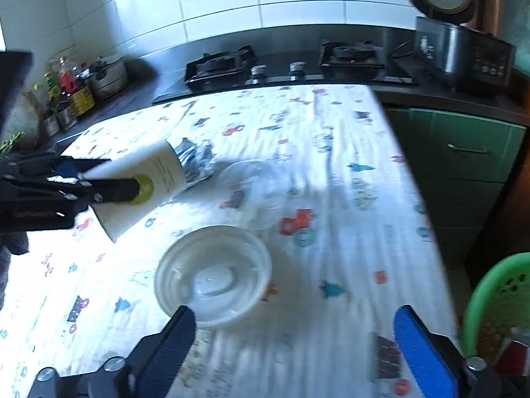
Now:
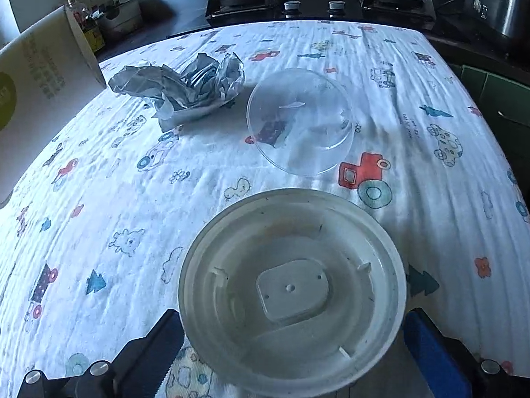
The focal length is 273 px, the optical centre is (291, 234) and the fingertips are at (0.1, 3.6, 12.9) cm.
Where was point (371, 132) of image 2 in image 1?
[306, 193]
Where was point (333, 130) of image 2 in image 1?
[279, 194]
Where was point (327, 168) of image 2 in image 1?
[273, 223]
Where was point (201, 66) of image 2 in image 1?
[185, 149]
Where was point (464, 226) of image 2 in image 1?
[368, 251]
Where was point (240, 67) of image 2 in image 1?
[212, 152]
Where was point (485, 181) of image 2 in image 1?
[392, 216]
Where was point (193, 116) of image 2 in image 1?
[181, 188]
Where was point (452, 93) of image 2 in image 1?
[380, 147]
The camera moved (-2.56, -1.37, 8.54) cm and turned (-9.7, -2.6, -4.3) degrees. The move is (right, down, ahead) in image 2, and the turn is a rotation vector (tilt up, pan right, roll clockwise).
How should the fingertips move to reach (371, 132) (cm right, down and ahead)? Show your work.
In image 1: (306, 193)
Lens distortion: too large to triangulate
Depth by eye: about 18.4 cm
Right of the camera: about 5.9 cm
Down from the camera: about -7.5 cm
From the fingertips = (right, down, depth) - fingertips = (5.9, -7.5, 18.4) - (0.1, 3.6, 12.9) = (5.8, -11.1, 5.5) cm
Between the fingers? no
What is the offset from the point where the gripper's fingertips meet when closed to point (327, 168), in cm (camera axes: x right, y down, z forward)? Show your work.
In image 1: (273, 223)
Lens distortion: small
Without the rotation = (273, 223) rotated by (9.7, 2.6, 4.3) degrees = (288, 175)
Parallax in x = 288 - 327 = -39 px
Pixels from centre = 288 - 291 = -3 px
Depth = (focal length * move right - pixels from centre * move ahead) / parallax = (273 * (-2.56) - (-3) * 8.54) / (-39) = (-698.88 - (-25.62)) / (-39) = -673.26 / (-39) = 17.3 cm
Right of the camera = (x - centre x) * depth / focal length = (327 - 291) * 17.3 / 273 = 2.3 cm
Down from the camera = (y - centre y) * depth / focal length = (168 - 234) * 17.3 / 273 = -4.2 cm
From the fingertips = (right, down, depth) - fingertips = (2.3, -4.2, 17.3) - (0.1, 3.6, 12.9) = (2.2, -7.8, 4.4) cm
Between the fingers? no
